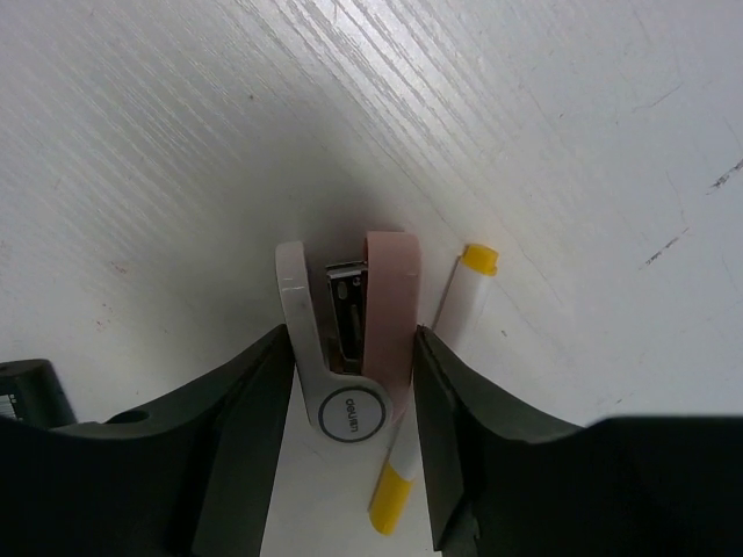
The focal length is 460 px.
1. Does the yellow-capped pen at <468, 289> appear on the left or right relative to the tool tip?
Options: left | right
right
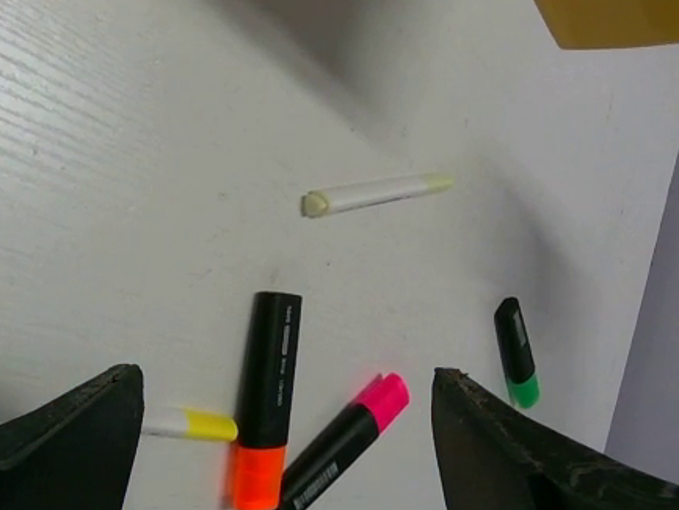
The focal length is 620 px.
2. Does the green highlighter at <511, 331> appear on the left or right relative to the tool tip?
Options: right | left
right
